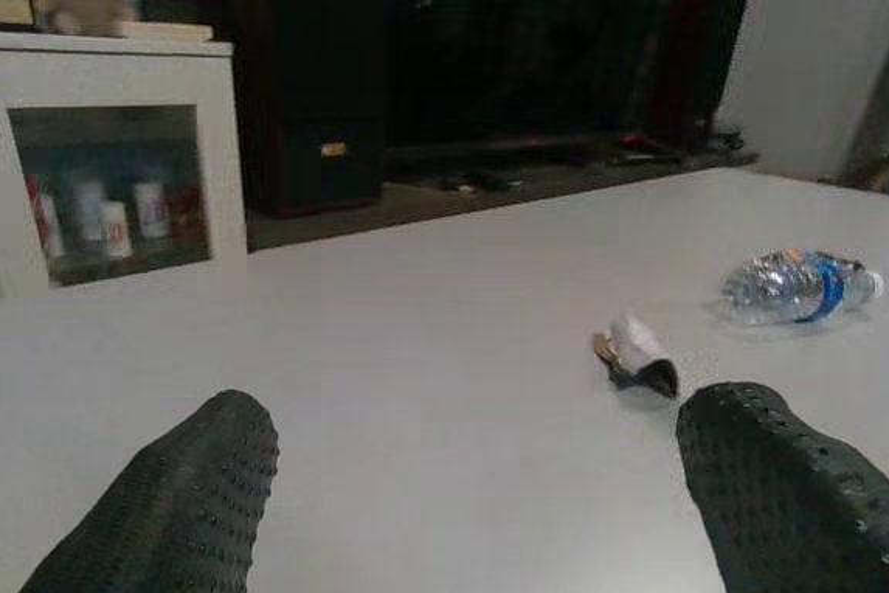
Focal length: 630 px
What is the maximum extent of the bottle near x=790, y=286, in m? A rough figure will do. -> 0.12
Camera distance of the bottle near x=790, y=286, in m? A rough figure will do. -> 0.48
